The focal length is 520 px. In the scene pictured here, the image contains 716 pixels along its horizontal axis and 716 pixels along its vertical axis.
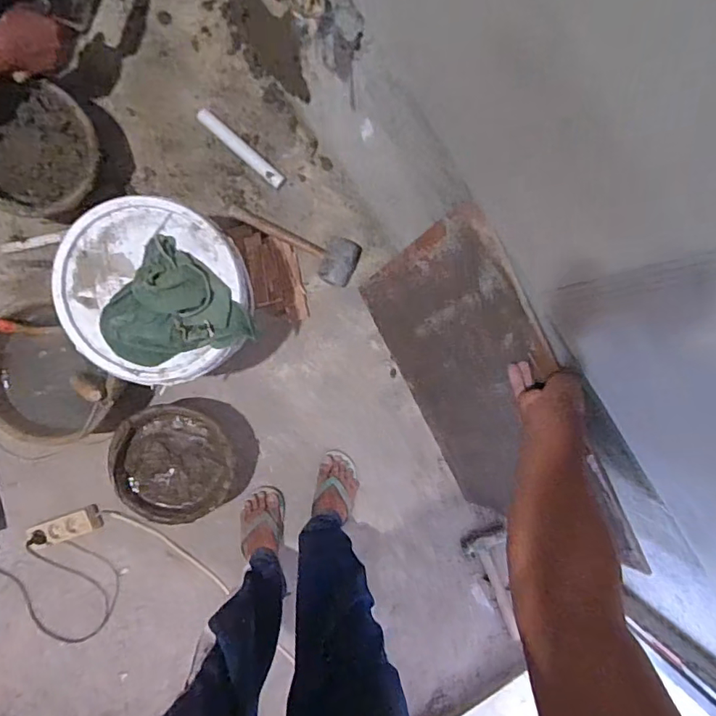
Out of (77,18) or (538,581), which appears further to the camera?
(77,18)

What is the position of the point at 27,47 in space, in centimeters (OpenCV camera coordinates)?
(-60.6, -56.0, 104.4)

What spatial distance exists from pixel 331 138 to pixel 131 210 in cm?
48.1

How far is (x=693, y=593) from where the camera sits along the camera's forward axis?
850 millimetres

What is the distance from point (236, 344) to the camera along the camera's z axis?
944mm

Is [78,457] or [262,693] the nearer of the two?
[262,693]

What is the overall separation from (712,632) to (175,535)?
1183mm

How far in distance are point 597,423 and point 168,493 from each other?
0.90 metres

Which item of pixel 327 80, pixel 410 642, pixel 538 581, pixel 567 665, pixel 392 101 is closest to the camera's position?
pixel 567 665

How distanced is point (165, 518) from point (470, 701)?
3.095 feet

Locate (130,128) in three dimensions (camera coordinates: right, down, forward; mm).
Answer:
(-519, -512, 1268)

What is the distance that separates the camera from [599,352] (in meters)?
0.60

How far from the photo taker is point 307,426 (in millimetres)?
1294

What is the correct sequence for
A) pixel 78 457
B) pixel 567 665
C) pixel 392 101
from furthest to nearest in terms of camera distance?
pixel 78 457, pixel 392 101, pixel 567 665

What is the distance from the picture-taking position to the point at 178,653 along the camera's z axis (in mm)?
1283

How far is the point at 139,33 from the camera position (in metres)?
1.27

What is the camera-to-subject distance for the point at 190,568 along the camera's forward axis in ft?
4.24

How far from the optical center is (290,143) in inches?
50.19

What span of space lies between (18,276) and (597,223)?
4.007ft

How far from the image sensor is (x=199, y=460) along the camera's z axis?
1.16 metres

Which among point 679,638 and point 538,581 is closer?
point 538,581

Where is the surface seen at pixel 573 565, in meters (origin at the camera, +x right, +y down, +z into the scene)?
(0.193, 0.187, 0.442)

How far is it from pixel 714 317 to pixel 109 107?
4.279ft
